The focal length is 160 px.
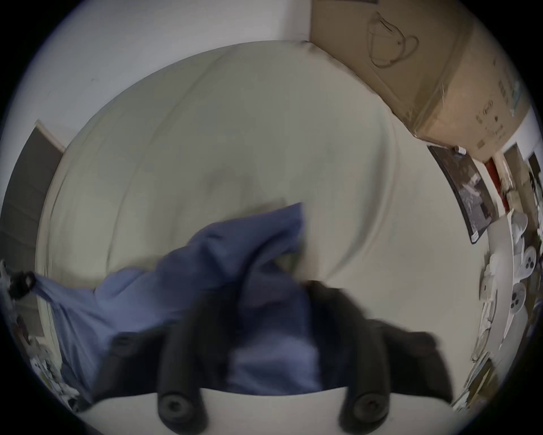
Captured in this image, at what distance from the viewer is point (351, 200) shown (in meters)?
0.123

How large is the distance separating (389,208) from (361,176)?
0.039 m

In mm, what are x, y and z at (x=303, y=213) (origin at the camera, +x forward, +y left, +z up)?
(119, -24, 3)

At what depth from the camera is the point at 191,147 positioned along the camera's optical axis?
148mm

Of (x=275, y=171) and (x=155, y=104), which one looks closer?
(x=275, y=171)

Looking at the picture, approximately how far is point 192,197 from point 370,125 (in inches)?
8.63

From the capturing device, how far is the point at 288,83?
189 millimetres

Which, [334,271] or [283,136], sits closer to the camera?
[334,271]

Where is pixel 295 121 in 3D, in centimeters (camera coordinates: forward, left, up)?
(15.4, -2.7, 10.4)

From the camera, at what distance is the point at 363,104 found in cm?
17.2

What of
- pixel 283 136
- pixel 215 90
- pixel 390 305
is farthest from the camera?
pixel 215 90

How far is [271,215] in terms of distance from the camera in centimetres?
10.7

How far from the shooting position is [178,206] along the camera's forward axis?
12.6 centimetres

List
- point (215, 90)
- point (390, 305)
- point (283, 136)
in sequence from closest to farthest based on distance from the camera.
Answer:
point (390, 305) < point (283, 136) < point (215, 90)

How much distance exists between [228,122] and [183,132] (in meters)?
0.058

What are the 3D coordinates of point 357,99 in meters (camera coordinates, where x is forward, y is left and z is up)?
(0.176, -0.131, 0.178)

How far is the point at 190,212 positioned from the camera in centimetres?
12.4

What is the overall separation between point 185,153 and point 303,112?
140mm

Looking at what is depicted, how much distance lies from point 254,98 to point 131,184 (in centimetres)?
18.8

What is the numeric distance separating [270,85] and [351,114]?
0.126 meters

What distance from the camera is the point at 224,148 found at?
145 millimetres

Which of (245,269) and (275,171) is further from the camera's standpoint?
(275,171)

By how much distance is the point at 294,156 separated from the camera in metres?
0.138
